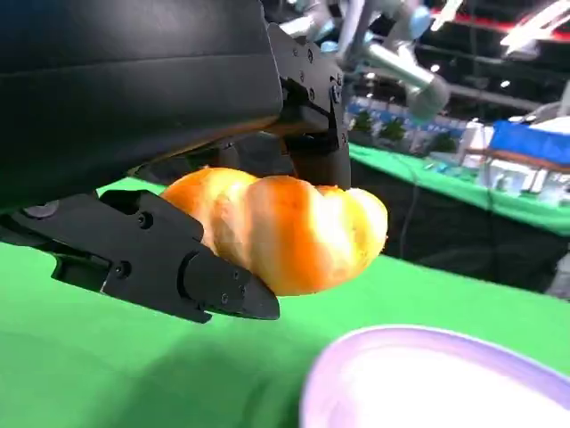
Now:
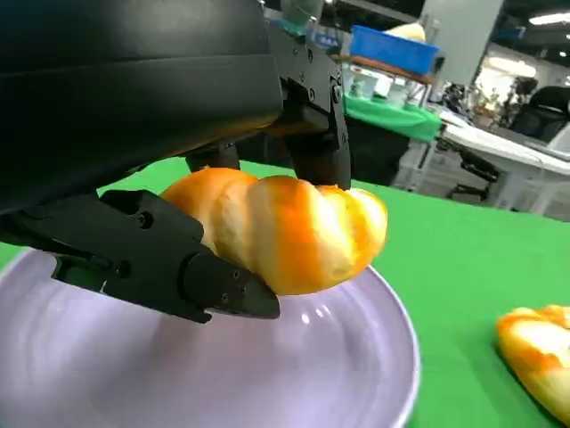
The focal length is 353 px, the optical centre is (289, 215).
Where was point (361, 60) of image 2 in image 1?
[505, 154]
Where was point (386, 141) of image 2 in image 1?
[540, 241]
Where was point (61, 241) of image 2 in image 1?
on the gripper
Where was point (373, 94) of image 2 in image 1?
[521, 189]
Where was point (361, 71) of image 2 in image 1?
[504, 165]
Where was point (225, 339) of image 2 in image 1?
out of view
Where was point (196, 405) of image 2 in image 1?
out of view
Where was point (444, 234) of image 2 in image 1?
out of view
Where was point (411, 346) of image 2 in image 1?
out of view
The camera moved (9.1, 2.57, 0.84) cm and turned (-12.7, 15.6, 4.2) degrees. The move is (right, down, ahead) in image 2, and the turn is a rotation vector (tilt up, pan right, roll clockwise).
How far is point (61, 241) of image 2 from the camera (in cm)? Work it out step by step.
In image 1: it moves with the camera, so can't triangulate
Depth by eye ≈ 7.2 cm
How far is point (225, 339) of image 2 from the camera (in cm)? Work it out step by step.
In image 1: out of view, so can't triangulate
Depth by eye ≈ 17.6 cm
